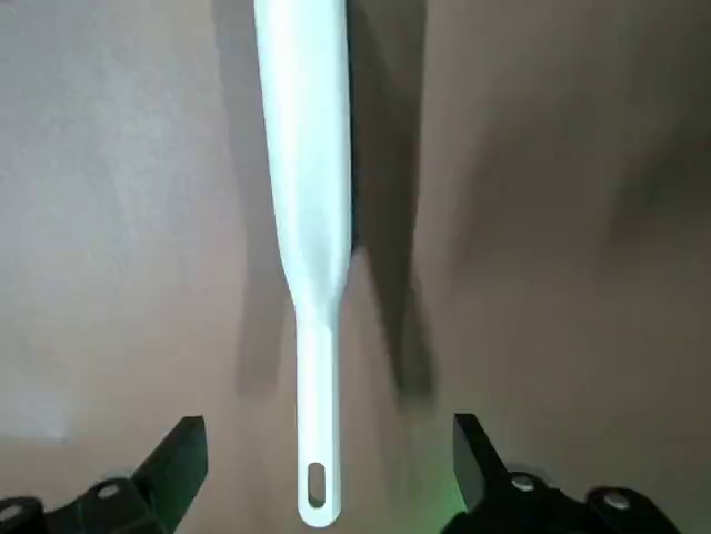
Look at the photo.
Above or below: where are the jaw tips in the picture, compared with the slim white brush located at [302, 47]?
Below.

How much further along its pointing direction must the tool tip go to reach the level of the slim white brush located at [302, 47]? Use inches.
Around 1.7 in.

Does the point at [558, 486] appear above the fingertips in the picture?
No.

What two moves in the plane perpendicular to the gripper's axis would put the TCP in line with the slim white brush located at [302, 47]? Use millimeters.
15 mm left, 144 mm up.

